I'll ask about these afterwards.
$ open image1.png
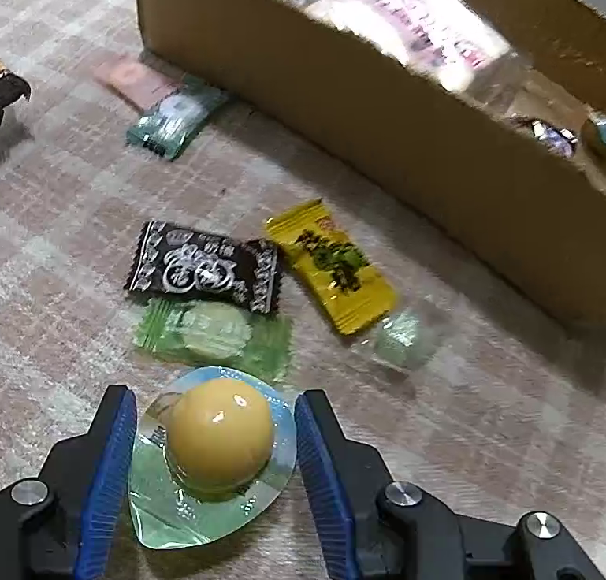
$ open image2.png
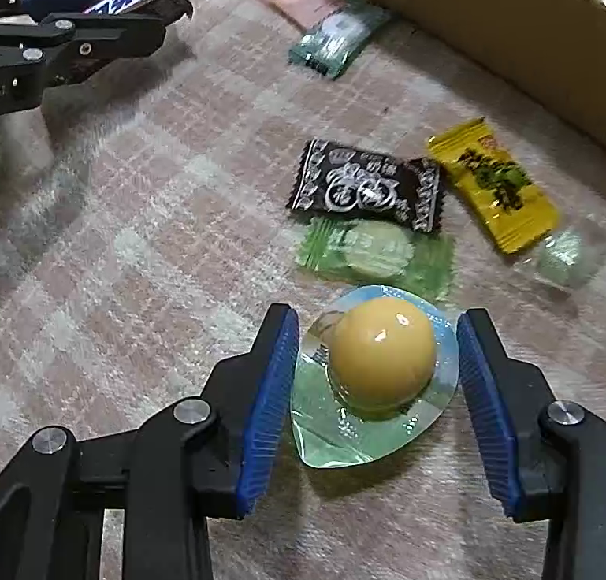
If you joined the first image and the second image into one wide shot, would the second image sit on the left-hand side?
Yes.
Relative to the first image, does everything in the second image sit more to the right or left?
Right.
